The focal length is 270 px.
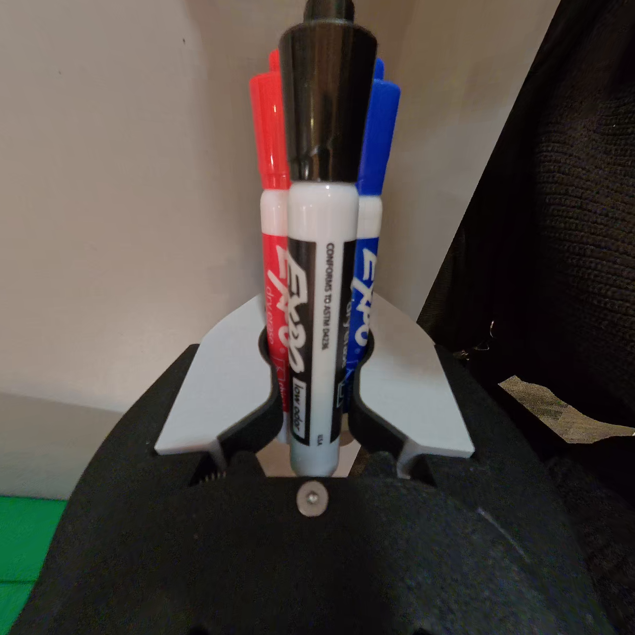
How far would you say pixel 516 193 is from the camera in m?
0.230

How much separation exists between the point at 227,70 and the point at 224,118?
0.019 metres

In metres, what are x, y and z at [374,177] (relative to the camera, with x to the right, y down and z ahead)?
(0.015, -0.036, 0.068)

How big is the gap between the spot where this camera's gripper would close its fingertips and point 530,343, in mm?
240

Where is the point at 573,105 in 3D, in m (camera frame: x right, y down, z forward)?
(0.183, -0.151, 0.190)

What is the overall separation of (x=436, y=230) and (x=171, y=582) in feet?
0.629

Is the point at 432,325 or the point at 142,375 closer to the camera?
the point at 142,375

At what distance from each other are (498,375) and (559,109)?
0.261m

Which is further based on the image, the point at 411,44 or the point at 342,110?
the point at 411,44

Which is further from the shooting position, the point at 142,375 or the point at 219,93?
the point at 142,375

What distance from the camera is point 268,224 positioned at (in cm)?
7.3

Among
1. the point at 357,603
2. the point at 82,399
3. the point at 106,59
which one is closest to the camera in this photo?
the point at 357,603

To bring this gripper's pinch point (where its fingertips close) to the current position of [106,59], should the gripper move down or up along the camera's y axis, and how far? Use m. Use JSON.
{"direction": "up", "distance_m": 0.103}

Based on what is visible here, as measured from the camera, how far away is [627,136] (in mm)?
169

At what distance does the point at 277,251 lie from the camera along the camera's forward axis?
0.075 meters

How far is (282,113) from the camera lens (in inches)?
2.41

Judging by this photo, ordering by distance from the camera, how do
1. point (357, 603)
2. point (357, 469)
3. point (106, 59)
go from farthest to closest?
point (357, 469), point (106, 59), point (357, 603)

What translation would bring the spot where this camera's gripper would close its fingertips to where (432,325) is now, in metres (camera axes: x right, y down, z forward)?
(0.124, 0.018, 0.140)

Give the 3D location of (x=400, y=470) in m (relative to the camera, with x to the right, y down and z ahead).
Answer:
(0.021, 0.038, 0.067)

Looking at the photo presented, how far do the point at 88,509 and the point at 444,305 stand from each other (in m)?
0.282

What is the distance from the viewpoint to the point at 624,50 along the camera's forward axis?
0.588 ft

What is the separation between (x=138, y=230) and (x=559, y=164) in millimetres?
279

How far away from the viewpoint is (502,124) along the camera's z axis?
15.5 cm

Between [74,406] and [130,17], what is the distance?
210 millimetres

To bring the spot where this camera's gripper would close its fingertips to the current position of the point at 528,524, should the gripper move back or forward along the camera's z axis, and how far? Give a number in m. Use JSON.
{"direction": "back", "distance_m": 0.095}

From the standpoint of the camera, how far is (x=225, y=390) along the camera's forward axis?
3.02 inches

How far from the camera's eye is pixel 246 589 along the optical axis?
40 millimetres
